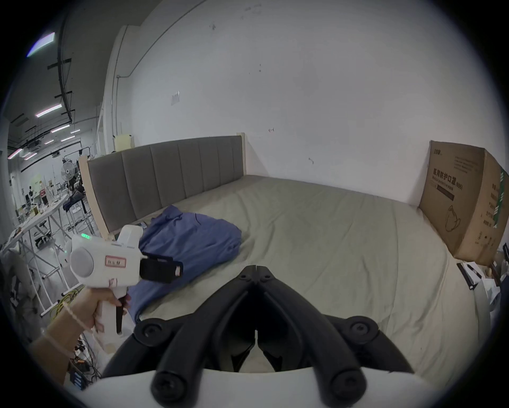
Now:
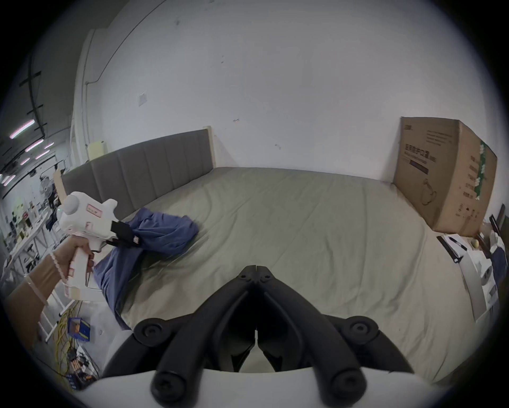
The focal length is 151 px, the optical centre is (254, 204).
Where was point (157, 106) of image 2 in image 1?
[190, 106]
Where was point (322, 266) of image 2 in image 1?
[360, 285]
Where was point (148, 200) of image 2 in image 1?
[177, 199]
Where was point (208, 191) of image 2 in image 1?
[241, 198]
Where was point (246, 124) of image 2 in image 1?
[282, 134]
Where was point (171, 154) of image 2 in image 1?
[205, 155]
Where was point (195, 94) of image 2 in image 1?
[231, 99]
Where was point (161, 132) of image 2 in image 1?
[193, 133]
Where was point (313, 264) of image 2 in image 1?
[352, 283]
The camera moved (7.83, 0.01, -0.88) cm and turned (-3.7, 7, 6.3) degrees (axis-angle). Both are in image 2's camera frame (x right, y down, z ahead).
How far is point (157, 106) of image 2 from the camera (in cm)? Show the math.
Same point in image 1: (190, 106)
Lens distortion: too large to triangulate
Depth by eye ≈ 124.1 cm
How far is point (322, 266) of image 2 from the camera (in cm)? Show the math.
Same point in image 1: (360, 285)
Lens distortion: too large to triangulate
Depth by eye ≈ 33.0 cm
